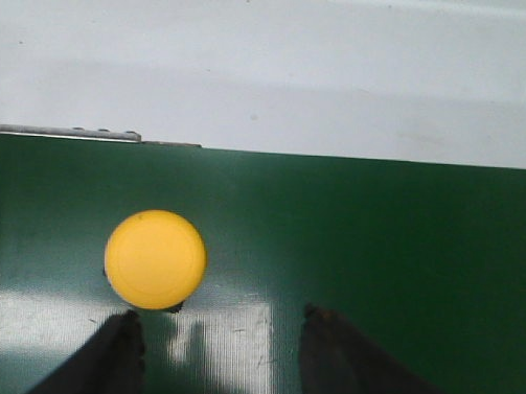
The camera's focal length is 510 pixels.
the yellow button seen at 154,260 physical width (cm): 3.8
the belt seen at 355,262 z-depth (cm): 28.2
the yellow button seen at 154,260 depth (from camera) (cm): 18.8
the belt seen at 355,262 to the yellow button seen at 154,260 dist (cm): 13.7
